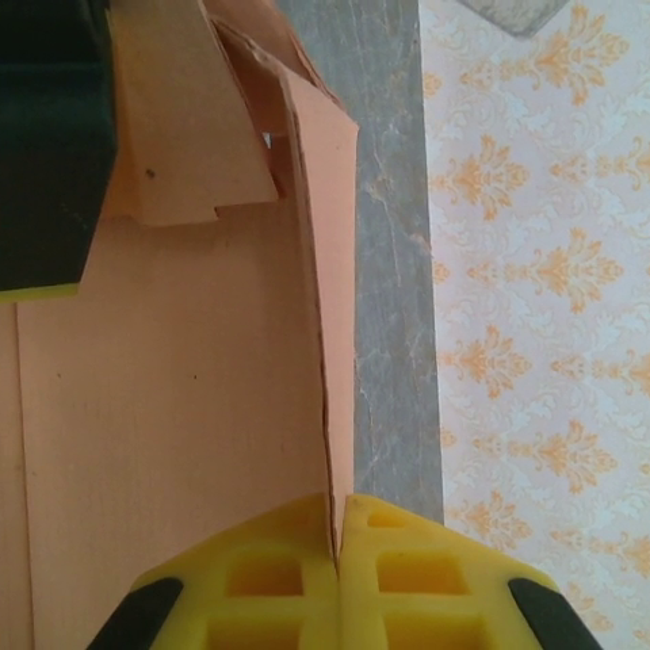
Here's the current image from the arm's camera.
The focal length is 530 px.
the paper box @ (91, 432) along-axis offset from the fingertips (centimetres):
3.8
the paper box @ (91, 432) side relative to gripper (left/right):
left
